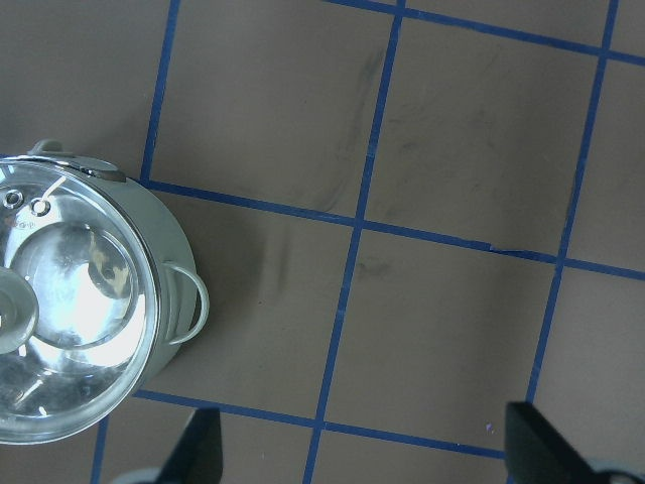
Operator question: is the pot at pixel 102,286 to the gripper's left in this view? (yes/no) yes
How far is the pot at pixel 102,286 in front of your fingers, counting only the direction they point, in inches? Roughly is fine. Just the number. 13
